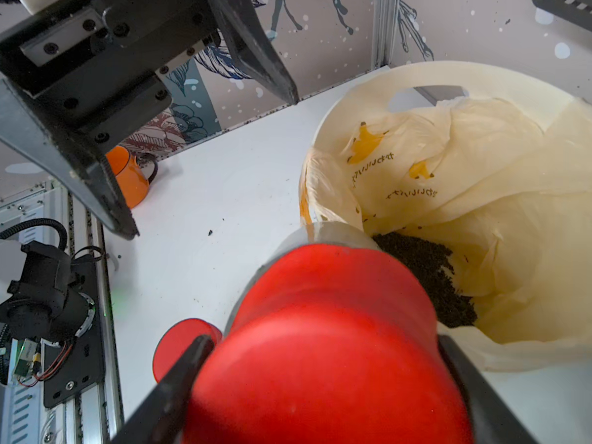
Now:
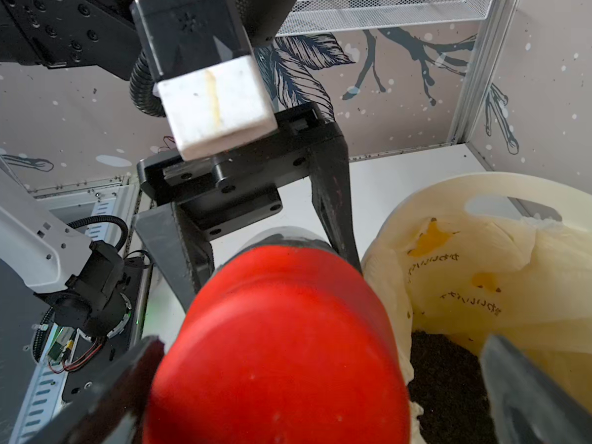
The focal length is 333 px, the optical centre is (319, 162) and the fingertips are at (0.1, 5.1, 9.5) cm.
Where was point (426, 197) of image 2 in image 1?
[351, 103]
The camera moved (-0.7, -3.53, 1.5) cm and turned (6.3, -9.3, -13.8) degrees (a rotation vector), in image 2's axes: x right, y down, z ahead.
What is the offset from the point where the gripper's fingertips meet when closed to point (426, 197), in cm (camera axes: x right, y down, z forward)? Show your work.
In image 1: (351, 103)
Lens distortion: small, but non-square pixels can throw off triangulation
Estimated depth ≈ 31.3 cm
Right of the camera ≈ 10.1 cm
Down from the camera ≈ 3.1 cm
Offset = (right, down, depth) - fingertips = (10.1, 3.1, 31.3) - (0.1, 5.1, 9.5) = (10.0, -2.0, 21.8) cm
Would the fingertips close on that exact spot? no
